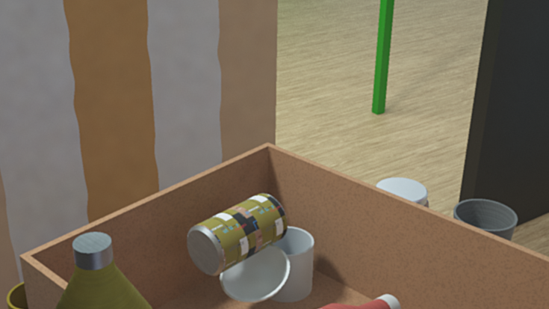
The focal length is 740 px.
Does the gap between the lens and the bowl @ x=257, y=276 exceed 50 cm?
yes

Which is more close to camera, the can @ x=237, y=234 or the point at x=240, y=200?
can @ x=237, y=234

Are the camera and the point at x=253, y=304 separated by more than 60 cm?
yes

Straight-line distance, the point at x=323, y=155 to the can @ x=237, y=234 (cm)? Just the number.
200.0

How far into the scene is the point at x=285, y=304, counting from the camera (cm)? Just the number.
100.6

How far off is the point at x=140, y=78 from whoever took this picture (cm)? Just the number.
126.8

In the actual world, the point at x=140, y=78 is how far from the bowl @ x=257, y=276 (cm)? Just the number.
46.3

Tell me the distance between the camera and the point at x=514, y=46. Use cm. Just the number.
206.7

